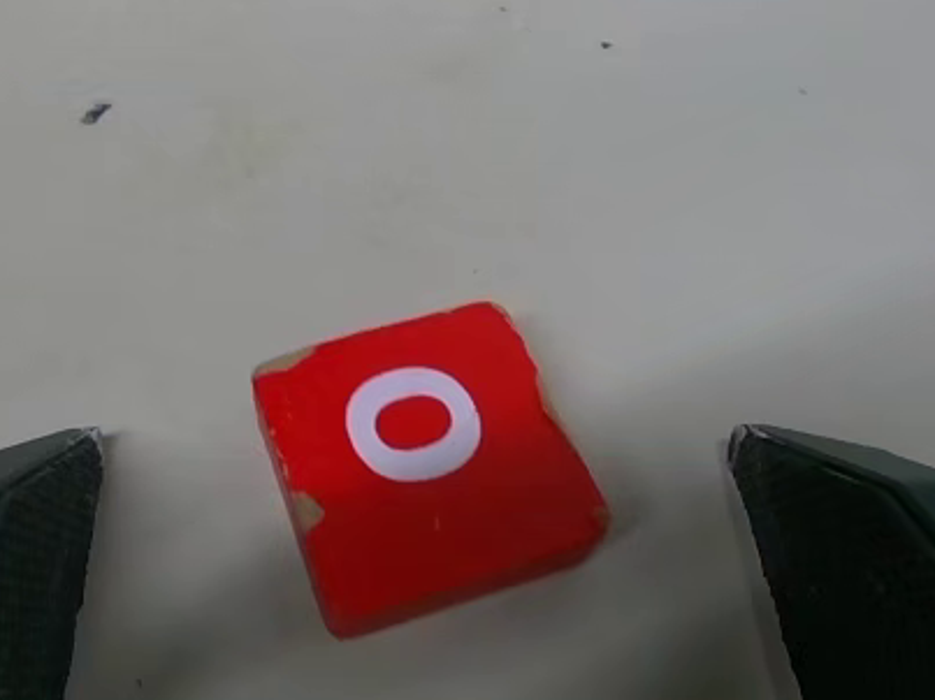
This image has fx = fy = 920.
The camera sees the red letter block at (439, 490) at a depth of 9.5 cm.
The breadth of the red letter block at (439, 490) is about 3.0 cm.
